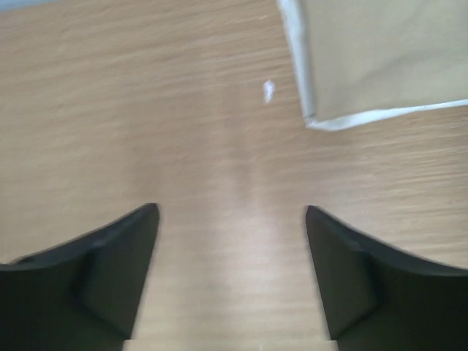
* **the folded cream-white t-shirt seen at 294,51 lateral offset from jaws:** Right 3.1 in
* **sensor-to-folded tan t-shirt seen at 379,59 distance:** 12.9 in
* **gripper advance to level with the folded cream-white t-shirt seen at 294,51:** 10.8 in
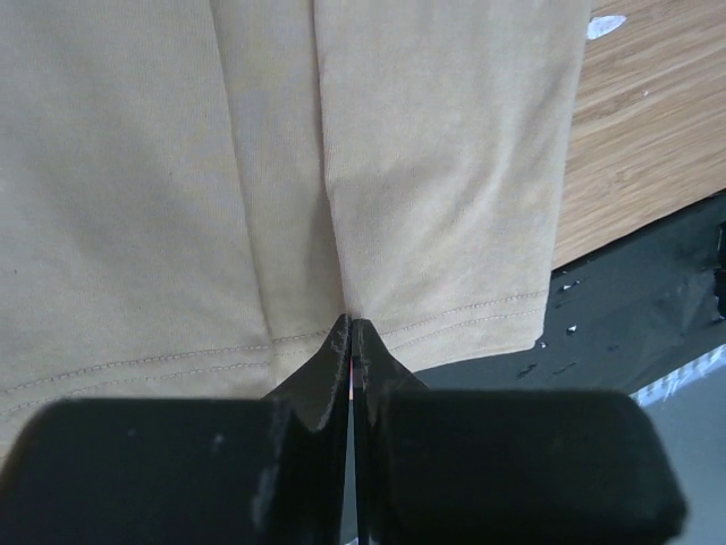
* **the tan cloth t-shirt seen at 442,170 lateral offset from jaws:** Right 1.3 in
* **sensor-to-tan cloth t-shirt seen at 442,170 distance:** 6.3 in
